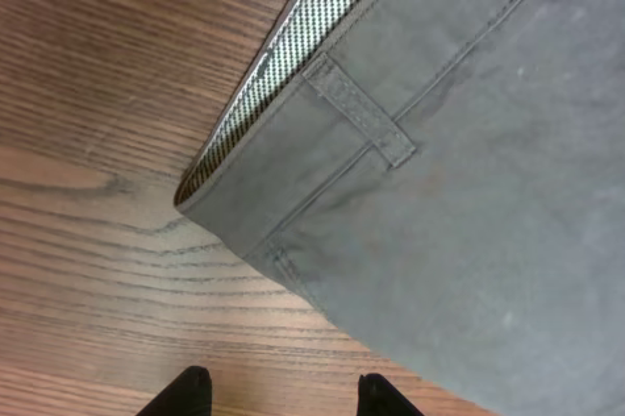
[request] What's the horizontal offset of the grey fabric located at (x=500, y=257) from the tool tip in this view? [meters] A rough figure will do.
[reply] 0.10 meters right
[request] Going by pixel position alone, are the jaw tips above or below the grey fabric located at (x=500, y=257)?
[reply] below
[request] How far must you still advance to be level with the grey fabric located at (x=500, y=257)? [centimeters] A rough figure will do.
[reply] ~11 centimeters
